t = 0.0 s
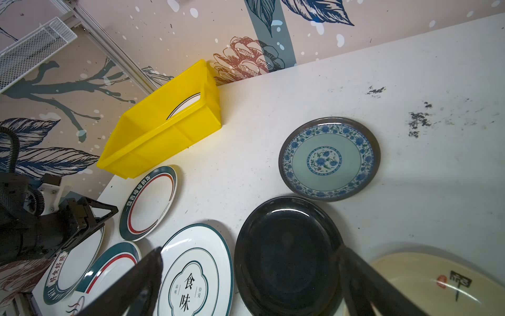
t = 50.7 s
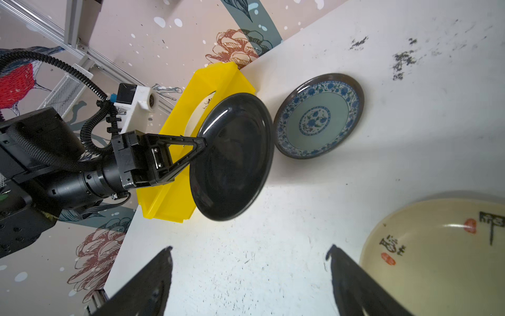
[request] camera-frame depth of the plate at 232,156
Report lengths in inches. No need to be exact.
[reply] 9 in
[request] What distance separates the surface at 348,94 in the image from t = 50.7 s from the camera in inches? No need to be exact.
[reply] 11 in
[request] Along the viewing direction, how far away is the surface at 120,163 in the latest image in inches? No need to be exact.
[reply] 8 in
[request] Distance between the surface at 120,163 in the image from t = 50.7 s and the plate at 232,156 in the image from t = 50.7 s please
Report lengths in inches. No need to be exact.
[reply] 5 in
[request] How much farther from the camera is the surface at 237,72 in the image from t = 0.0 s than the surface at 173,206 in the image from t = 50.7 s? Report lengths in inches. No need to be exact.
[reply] 8 in
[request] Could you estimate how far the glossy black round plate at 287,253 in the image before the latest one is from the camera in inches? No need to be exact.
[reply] 10 in
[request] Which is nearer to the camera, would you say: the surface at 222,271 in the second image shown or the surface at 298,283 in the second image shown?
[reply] the surface at 298,283 in the second image shown
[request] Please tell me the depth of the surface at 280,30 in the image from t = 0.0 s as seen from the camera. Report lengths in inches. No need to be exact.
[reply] 18 in
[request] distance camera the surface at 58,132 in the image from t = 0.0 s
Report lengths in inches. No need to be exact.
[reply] 22 in
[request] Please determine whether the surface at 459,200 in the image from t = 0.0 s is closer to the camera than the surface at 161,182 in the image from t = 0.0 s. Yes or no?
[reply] yes
